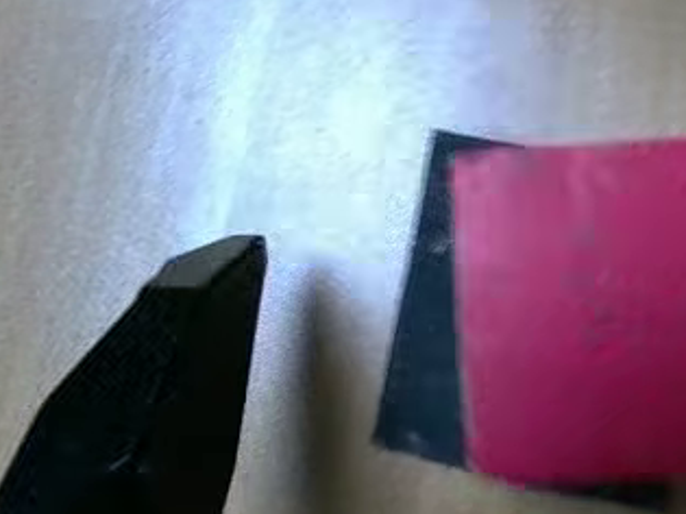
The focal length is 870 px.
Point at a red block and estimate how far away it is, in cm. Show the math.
Location: (626, 306)
Edges: (616, 145), (640, 477)
Span in the image = √((640 − 616)² + (477 − 145)²) = 333 px
Actual span ≈ 4.0 cm
Distance = focal length × actual span ÷ span in the image = 870 × 4.0 ÷ 333 = 10.5 cm
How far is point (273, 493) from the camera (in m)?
0.140
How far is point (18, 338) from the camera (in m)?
0.146
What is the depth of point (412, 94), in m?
0.146
